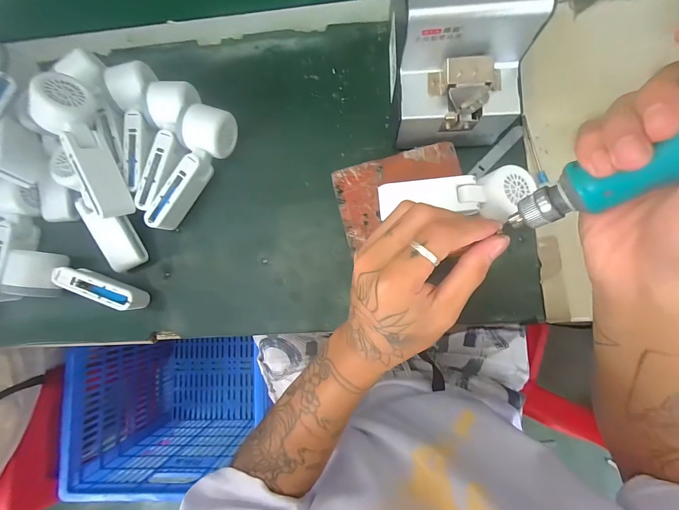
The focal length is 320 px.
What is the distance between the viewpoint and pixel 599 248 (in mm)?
201

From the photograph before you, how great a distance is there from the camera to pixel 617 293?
20.1 centimetres

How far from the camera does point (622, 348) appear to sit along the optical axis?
221 millimetres

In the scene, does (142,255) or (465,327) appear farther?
(465,327)

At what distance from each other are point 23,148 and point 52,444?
717mm

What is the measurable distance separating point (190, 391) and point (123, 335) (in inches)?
23.20

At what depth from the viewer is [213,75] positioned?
1.436 ft

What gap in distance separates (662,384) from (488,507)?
152 mm

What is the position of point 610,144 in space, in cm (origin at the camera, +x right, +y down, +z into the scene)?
(14.1, -5.7, 16.6)

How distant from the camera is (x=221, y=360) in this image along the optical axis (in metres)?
1.13

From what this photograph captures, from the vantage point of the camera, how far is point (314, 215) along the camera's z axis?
0.42 m

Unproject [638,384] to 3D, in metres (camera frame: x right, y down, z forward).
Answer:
(0.214, 0.092, 0.229)

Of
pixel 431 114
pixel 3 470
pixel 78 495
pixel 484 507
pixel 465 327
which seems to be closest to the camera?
pixel 484 507

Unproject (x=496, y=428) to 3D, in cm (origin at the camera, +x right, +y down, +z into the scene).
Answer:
(17.5, 19.3, 35.6)

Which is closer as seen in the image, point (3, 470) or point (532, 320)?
point (532, 320)

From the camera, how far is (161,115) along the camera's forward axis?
15.58 inches

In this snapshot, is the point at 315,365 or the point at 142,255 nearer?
the point at 315,365

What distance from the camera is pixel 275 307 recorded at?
41.2cm

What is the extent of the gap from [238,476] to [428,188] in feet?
1.15

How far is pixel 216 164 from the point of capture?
0.42 meters

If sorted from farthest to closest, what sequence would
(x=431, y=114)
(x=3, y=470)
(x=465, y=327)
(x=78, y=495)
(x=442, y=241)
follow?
(x=78, y=495)
(x=3, y=470)
(x=465, y=327)
(x=431, y=114)
(x=442, y=241)

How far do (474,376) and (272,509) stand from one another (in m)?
0.35

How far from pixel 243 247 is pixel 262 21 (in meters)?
0.31
